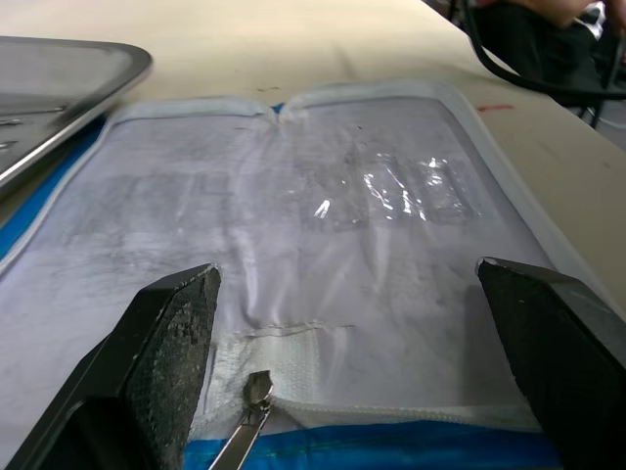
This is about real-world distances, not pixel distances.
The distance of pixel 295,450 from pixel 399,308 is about 4.0 cm.
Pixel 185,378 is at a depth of 7.2 cm.
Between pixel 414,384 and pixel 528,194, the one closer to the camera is pixel 414,384.
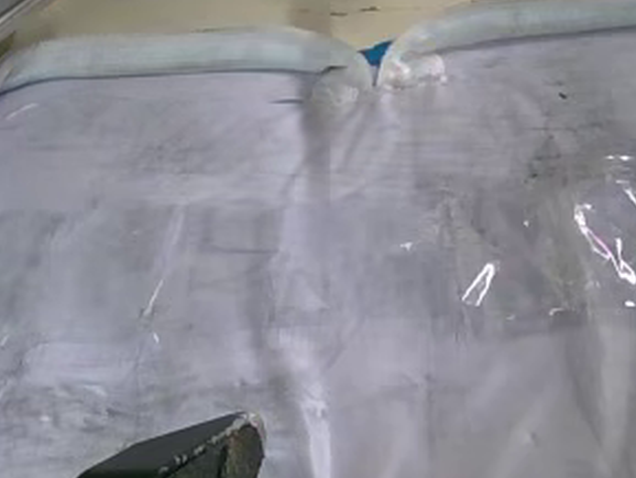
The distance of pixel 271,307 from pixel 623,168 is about 6.1 cm.
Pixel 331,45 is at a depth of 18.2 cm.
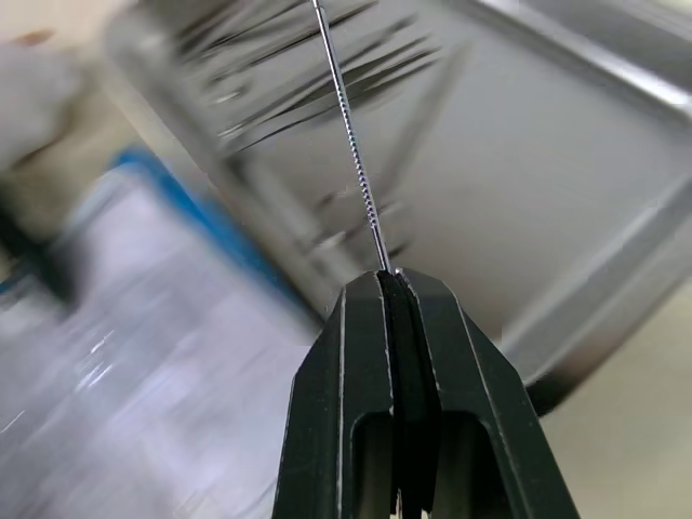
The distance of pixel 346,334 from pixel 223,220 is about 13.6 cm.
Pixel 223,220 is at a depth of 18.7 cm.
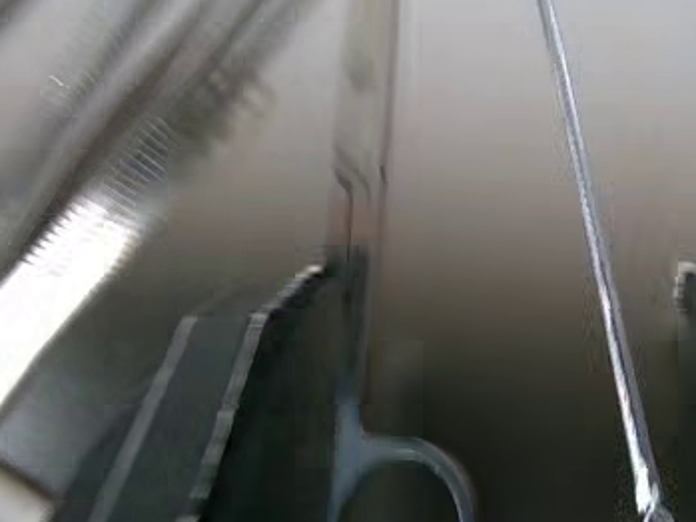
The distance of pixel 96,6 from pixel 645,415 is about 13.7 cm.
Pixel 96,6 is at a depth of 16.6 cm.
